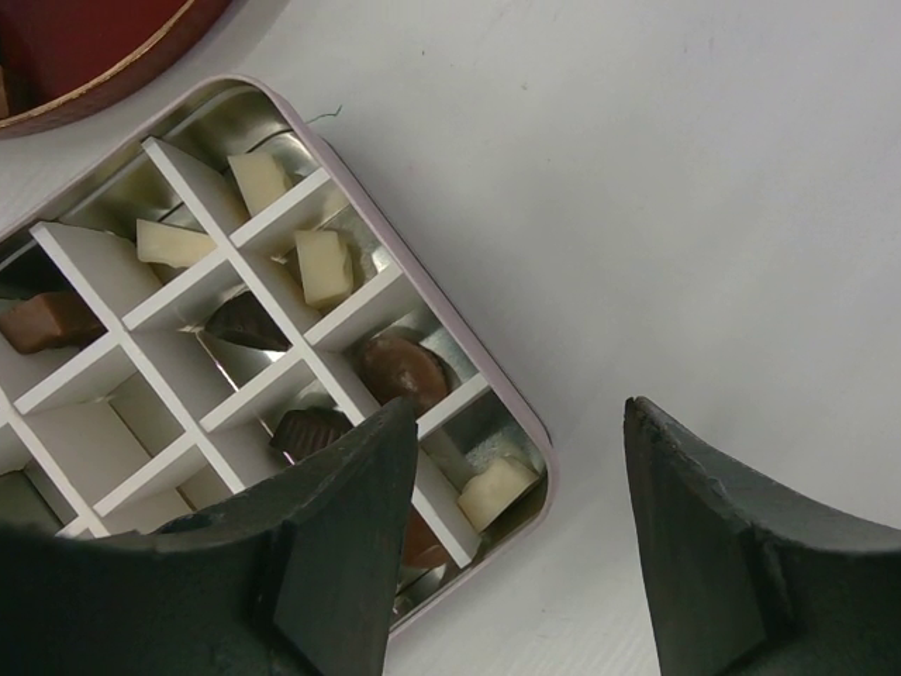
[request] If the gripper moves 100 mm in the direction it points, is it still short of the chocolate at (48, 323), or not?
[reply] No
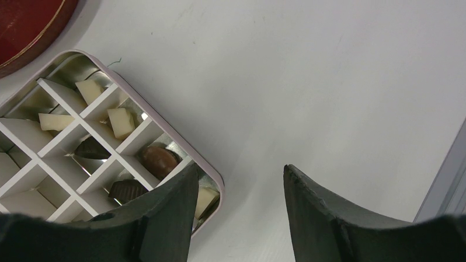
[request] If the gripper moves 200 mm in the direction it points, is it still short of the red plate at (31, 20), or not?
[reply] No
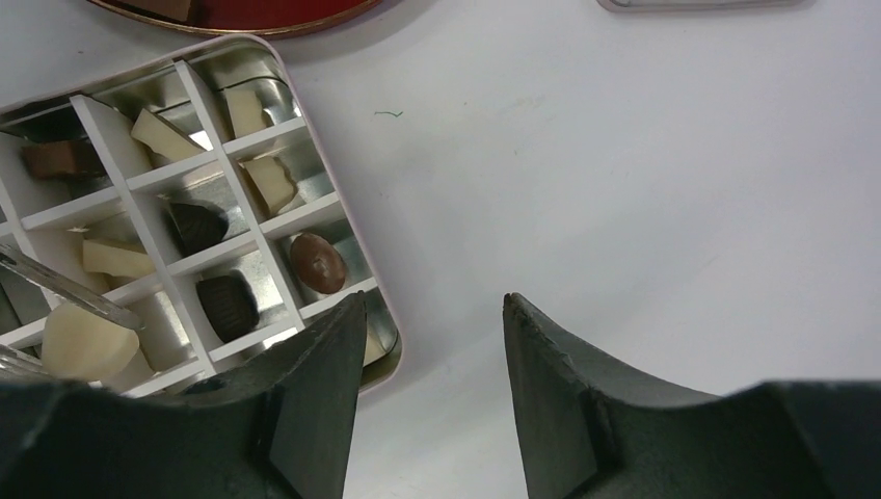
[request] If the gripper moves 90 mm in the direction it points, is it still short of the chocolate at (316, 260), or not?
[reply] No
